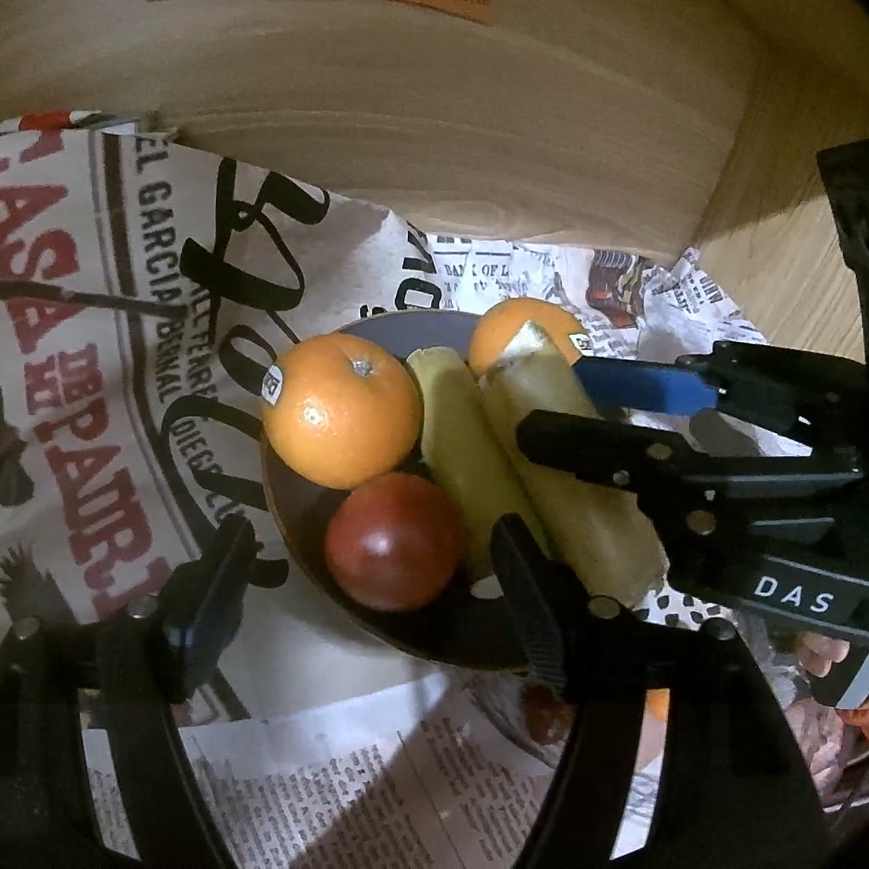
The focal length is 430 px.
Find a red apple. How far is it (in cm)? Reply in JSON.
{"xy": [394, 542], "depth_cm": 12.3}
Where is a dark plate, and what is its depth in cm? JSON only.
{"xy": [417, 326], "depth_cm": 24.2}
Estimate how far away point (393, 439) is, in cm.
15.9
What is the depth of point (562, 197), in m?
0.300
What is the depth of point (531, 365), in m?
0.138
